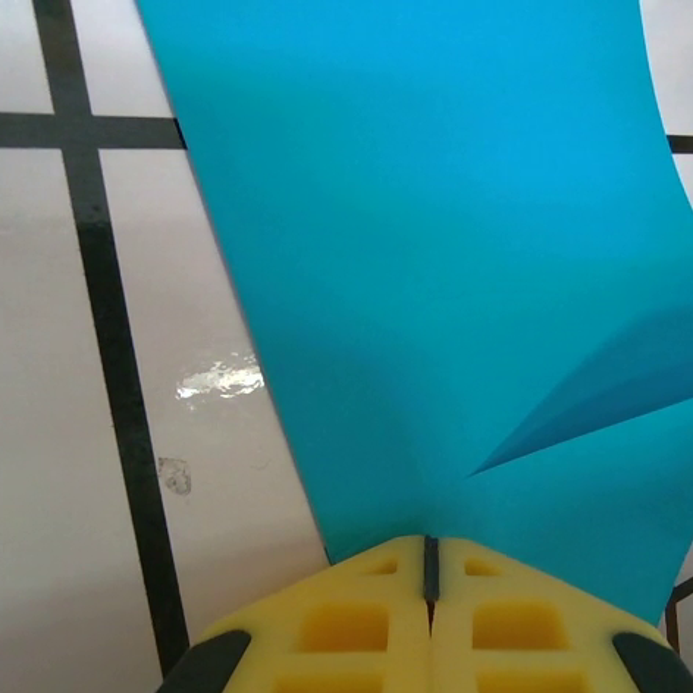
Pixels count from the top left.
How far is the part-folded teal sheet at (511, 348) from the end effector fingertips? A rough figure will do.
Answer:
4cm, roughly.
